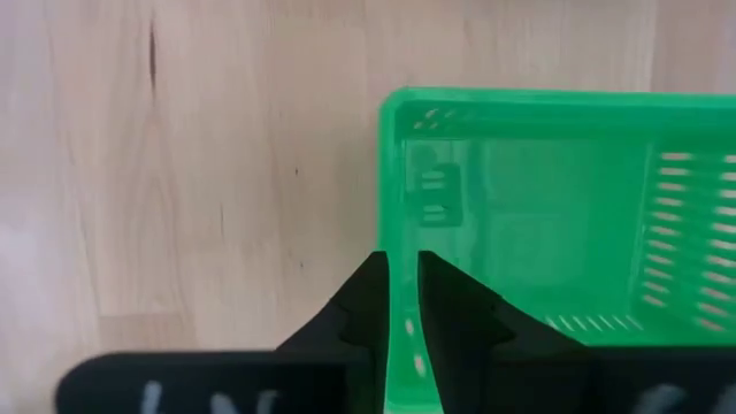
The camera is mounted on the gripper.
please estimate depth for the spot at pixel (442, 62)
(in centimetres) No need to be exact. 18 centimetres
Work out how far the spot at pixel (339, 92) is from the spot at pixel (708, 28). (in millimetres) 187 millimetres
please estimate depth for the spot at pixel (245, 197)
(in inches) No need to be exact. 7 inches
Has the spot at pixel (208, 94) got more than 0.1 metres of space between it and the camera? Yes
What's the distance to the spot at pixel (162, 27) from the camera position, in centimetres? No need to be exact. 17 centimetres
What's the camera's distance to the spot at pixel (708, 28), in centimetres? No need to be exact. 18 centimetres
